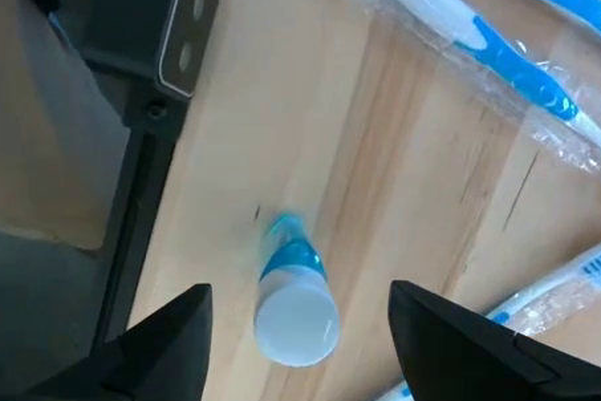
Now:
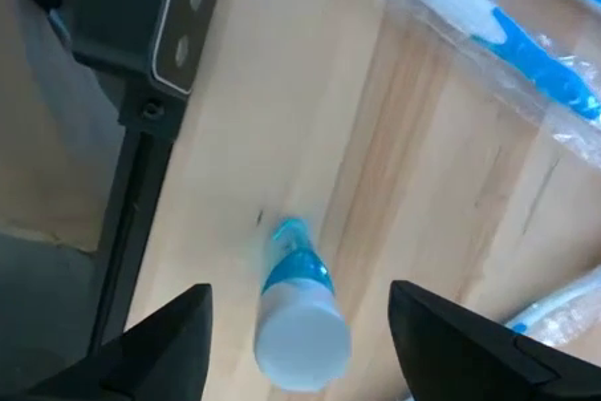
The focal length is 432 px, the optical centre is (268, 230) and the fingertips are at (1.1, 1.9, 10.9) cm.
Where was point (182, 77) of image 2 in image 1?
[185, 81]
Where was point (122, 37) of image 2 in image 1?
[131, 46]
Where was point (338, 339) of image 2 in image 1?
[331, 318]
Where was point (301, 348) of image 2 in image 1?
[294, 325]
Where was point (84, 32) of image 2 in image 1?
[94, 41]
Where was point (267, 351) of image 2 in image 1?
[265, 330]
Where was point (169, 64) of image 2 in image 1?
[173, 69]
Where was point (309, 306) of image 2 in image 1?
[304, 288]
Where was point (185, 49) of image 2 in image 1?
[187, 55]
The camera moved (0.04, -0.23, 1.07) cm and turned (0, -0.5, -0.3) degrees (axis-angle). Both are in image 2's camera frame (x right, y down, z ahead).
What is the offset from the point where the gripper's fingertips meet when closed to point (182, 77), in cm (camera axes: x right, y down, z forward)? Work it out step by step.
In image 1: (185, 81)
Lens distortion: small
Without the rotation = (185, 81) rotated by (0, 0.5, 0.3) degrees = (190, 81)
Shift in x = 190 − 182 = 8 px, too small to triangulate
Depth ≈ 13.9 cm
Right of the camera = (x − centre x) × depth / focal length = (182 − 268) × 13.9 / 432 = -2.8 cm
Down from the camera = (y − centre y) × depth / focal length = (77 − 230) × 13.9 / 432 = -4.9 cm
From the fingertips = (right, down, depth) − fingertips = (-2.8, -4.9, 13.9) − (1.1, 1.9, 10.9) = (-3.9, -6.8, 3.0) cm
If I closed now, would that point be between the fingertips? no
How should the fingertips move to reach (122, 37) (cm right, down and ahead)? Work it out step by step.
In image 1: (131, 46)
Lens distortion: small
Without the rotation = (131, 46) rotated by (0, 0.5, 0.3) degrees = (136, 46)
Shift in x = 136 − 122 = 14 px
Pixels from centre = 136 − 268 = -132 px
Depth = (focal length × move right − pixels from centre × move ahead) / shift = (432 × 0.04 − (-132) × 1.07) / 14 = (17.28 − (-141.24)) / 14 = 158.52 / 14 = 11.3 cm
Right of the camera = (x − centre x) × depth / focal length = (122 − 268) × 11.3 / 432 = -3.8 cm
Down from the camera = (y − centre y) × depth / focal length = (37 − 230) × 11.3 / 432 = -5.0 cm
From the fingertips = (right, down, depth) − fingertips = (-3.8, -5.0, 11.3) − (1.1, 1.9, 10.9) = (-4.9, -6.9, 0.4) cm
If I closed now, would that point be between the fingertips? no
